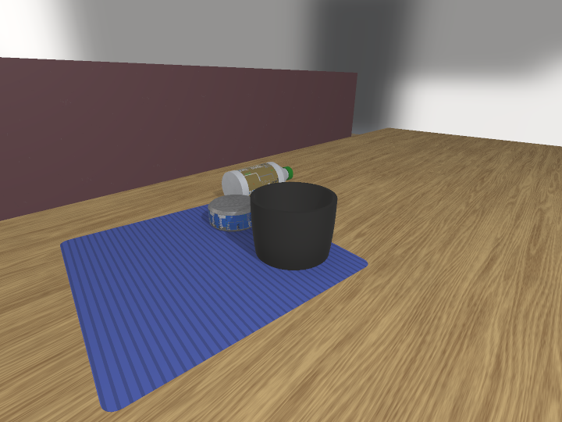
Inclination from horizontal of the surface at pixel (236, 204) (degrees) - 0°
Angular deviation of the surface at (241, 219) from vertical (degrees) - 0°
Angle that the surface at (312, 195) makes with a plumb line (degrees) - 1°
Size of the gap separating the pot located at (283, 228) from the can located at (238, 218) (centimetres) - 3.4cm
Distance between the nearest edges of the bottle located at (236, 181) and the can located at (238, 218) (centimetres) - 0.8cm
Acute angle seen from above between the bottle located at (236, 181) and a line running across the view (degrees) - 45°
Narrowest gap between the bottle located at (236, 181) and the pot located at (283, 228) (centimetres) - 10.9cm
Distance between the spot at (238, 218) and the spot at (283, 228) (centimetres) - 13.3cm
